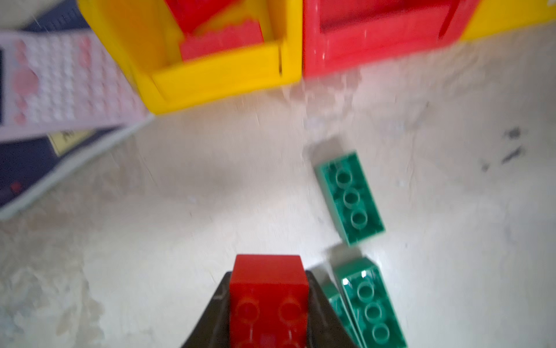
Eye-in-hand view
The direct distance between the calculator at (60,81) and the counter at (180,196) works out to 4.9 in.
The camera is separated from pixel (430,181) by 6.9 in.
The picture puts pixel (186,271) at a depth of 6.9 in.
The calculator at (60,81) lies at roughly 6.1 in from the camera.
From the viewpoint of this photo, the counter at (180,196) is 7.0 in away.
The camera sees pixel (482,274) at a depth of 6.8 in.
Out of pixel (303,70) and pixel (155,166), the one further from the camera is pixel (155,166).
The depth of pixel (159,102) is 5.6 in.
